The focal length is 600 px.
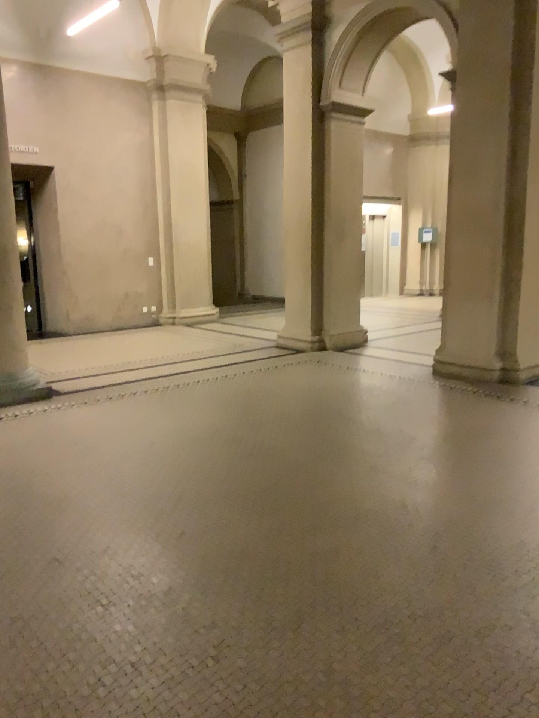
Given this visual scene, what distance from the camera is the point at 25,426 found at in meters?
4.63

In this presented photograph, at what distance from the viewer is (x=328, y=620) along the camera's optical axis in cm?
228

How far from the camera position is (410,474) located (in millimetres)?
3652

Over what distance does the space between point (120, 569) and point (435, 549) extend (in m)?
1.43

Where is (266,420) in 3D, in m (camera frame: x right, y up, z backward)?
(-0.01, -0.55, -4.76)

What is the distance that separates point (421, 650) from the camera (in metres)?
2.11

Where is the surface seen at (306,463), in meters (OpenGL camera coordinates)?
(0.24, -0.73, -3.88)

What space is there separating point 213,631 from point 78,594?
24.2 inches

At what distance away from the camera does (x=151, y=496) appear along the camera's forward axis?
134 inches

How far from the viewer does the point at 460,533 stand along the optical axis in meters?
2.92

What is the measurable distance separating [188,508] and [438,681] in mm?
1646

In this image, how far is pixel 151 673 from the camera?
2.02 metres

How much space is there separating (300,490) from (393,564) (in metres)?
0.89

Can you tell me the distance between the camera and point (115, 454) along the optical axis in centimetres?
405

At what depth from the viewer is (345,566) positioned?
8.66 ft

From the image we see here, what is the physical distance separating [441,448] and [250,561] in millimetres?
1874

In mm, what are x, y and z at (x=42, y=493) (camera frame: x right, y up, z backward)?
(-1299, -819, -3432)
